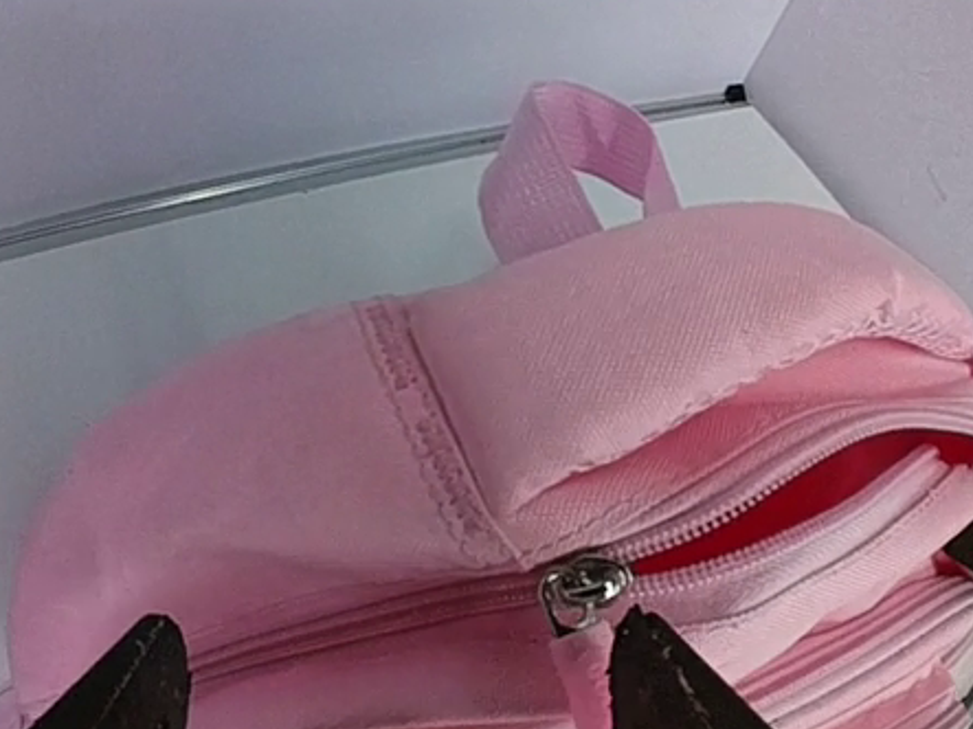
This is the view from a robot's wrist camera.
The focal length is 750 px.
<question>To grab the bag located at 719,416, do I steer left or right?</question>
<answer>right</answer>
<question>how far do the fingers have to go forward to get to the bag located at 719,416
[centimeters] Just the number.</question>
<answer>3.4</answer>
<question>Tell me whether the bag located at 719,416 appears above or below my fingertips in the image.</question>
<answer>above</answer>
